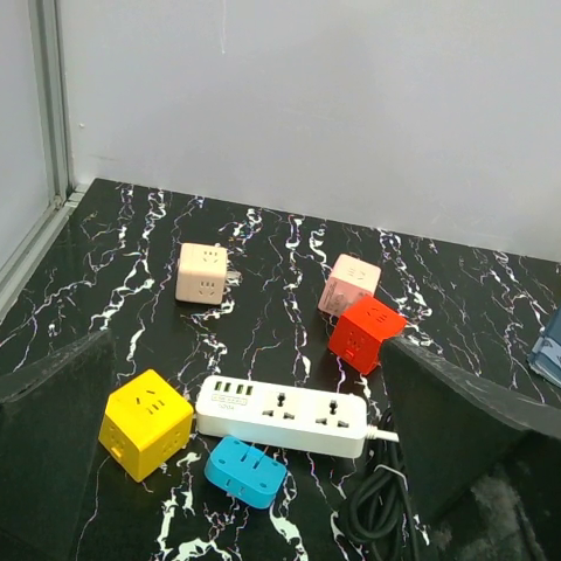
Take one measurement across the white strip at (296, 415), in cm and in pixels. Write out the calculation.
True size ≈ 5.7 cm
Edge pixels: (292, 449), (301, 388)
Size in the image = √((301 - 292)² + (449 - 388)²) = 62 px
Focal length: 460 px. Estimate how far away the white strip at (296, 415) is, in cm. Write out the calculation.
Depth = focal length × true size / size in the image = 460 × 5.7 / 62 = 42.3 cm
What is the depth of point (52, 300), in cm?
53.5
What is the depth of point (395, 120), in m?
0.684
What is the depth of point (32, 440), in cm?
9.3
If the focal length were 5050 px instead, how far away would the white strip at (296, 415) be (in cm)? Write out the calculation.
Depth = focal length × true size / size in the image = 5050 × 5.7 / 62 = 464.3 cm
